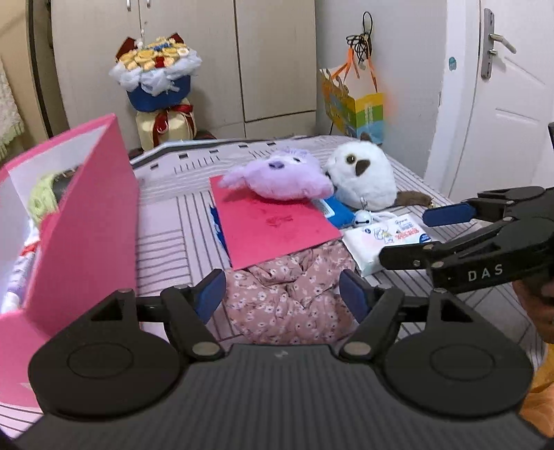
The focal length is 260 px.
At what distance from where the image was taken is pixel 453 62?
448 millimetres

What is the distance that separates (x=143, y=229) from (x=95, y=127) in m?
0.147

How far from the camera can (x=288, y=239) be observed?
0.675 feet

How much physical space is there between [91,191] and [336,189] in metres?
0.226

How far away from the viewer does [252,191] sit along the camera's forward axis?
0.883 feet

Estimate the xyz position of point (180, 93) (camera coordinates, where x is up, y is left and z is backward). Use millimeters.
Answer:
(347, 288, -653)

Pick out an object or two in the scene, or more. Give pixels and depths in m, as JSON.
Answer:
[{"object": "crumpled floral cloth", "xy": [287, 294], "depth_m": 0.167}, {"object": "striped bed", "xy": [166, 222], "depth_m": 0.268}, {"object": "pink box", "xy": [87, 225], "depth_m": 0.125}]

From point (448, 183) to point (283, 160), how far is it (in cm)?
68.5

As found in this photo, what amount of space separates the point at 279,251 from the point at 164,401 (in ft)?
0.521

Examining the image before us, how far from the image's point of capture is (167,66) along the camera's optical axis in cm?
56.1

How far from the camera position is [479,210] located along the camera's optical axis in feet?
0.592

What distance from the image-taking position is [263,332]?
0.495 feet

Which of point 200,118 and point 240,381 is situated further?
point 200,118

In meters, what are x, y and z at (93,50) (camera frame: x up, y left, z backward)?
(0.574, 0.655, -0.589)

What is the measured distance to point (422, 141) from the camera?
612 millimetres

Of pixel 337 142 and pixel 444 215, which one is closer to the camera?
pixel 444 215

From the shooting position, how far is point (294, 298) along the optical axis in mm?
166

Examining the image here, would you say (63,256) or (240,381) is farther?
(63,256)
